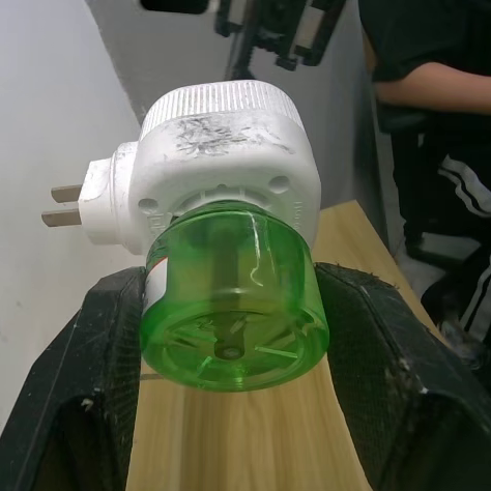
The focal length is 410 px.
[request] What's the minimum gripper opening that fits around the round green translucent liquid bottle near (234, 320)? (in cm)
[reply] About 3.5 cm.
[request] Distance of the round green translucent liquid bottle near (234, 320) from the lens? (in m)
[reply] 0.080 m from the camera.
